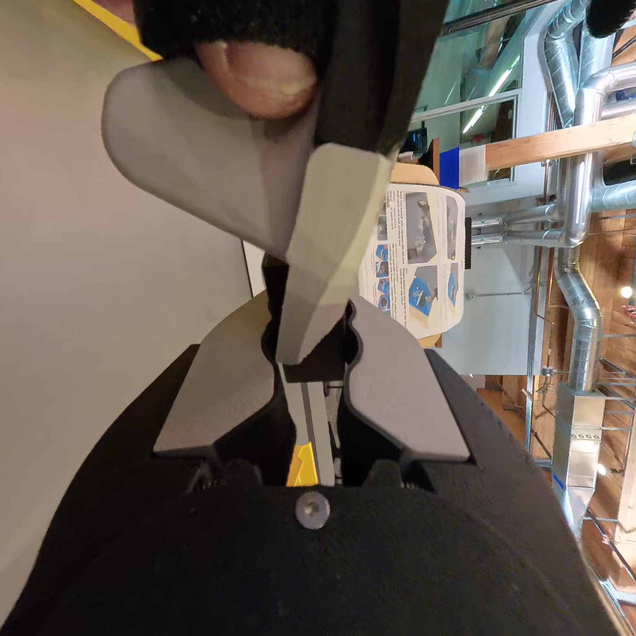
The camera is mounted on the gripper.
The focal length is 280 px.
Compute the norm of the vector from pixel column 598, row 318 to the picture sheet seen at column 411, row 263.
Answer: Roughly 11.3 ft.
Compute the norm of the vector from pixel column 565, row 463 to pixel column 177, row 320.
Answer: Roughly 14.6 ft.
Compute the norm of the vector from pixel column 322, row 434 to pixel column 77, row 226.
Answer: Roughly 2.6 ft.
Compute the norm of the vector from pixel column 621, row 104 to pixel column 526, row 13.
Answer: Roughly 5.5 ft.
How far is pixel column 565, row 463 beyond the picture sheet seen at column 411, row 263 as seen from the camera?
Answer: Roughly 8.9 ft.
